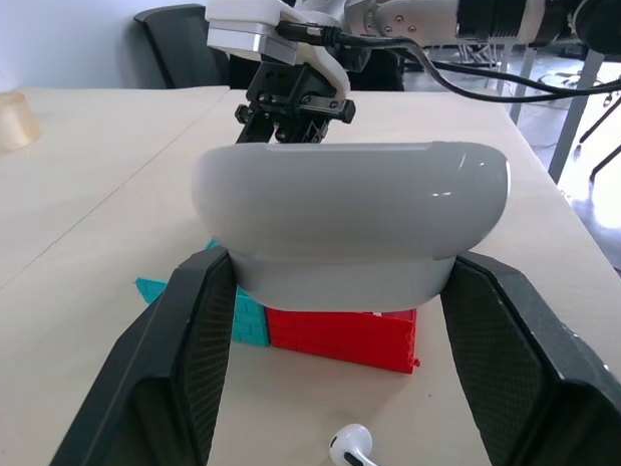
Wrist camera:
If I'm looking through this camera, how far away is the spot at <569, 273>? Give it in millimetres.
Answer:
I'd estimate 296 mm.
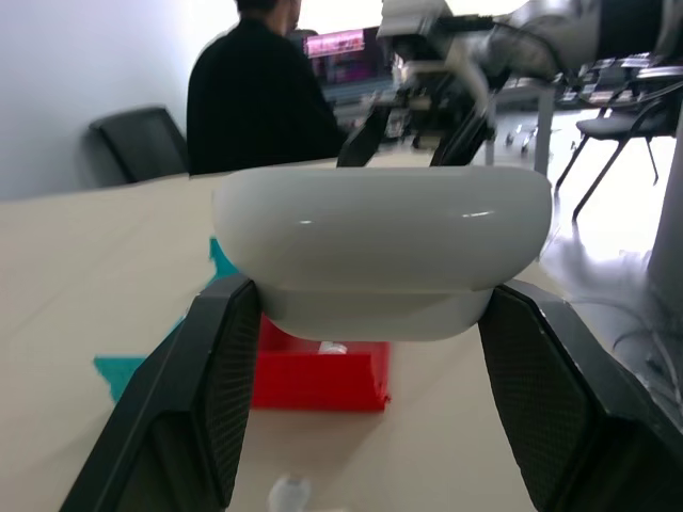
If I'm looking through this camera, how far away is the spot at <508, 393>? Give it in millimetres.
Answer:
I'd estimate 82 mm.
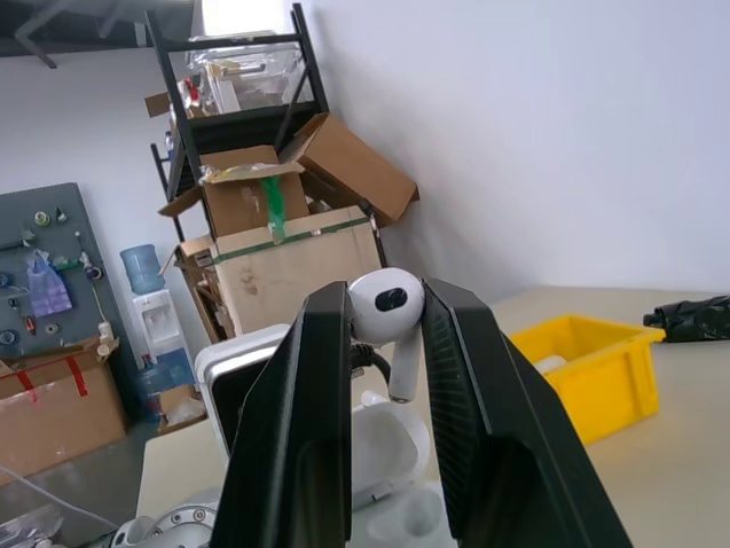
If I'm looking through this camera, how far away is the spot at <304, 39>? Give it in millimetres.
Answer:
I'd estimate 1395 mm.
